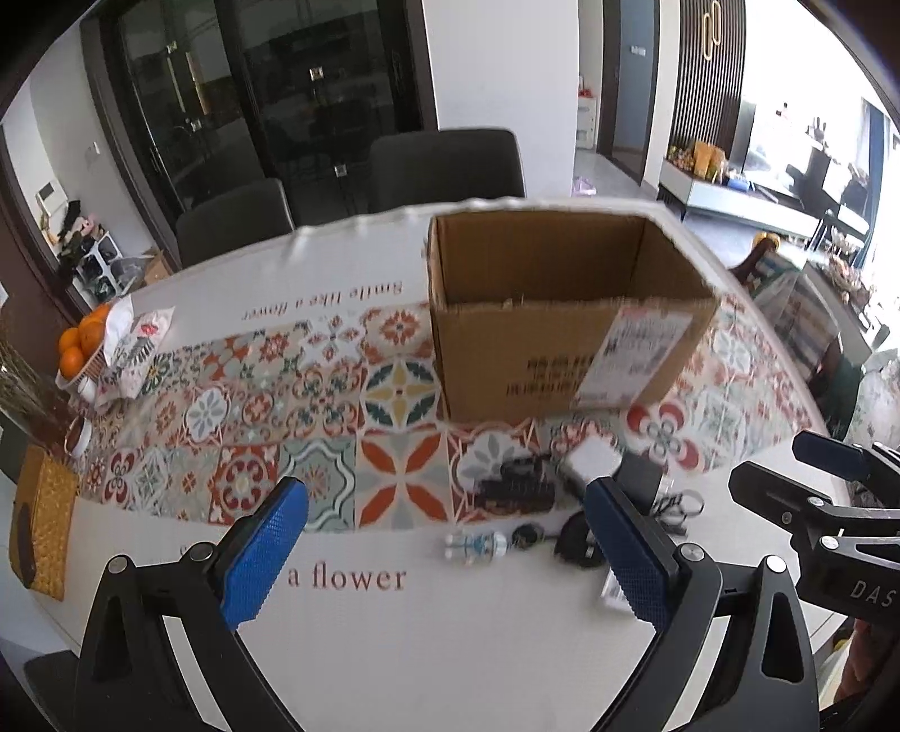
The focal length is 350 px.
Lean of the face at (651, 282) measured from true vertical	1°
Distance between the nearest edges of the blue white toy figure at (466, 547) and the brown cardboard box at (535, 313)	107 mm
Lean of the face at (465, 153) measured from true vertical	26°
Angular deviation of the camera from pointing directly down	38°
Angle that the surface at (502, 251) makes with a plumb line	3°
